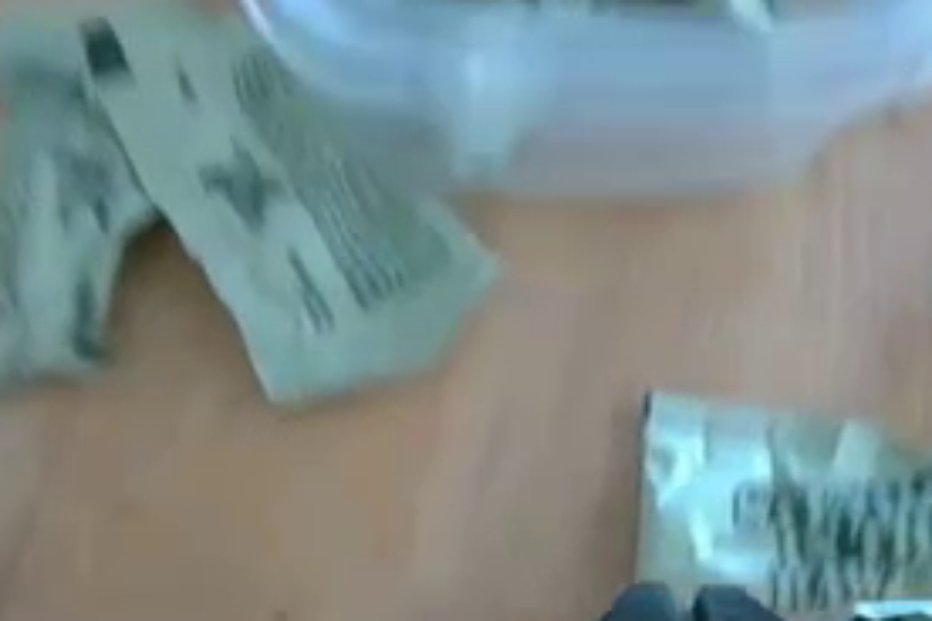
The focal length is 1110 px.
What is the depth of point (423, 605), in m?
0.137
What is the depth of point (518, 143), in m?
0.145
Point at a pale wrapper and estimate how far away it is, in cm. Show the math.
Position in the image: (818, 514)
Endpoints: (855, 597), (877, 430)
Size in the image = sqrt((877 - 855)^2 + (597 - 430)^2) = 168 px
True size: about 2.3 cm
Distance = focal length * true size / size in the image = 1110 * 2.3 / 168 = 15.2 cm
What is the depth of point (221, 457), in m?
0.138
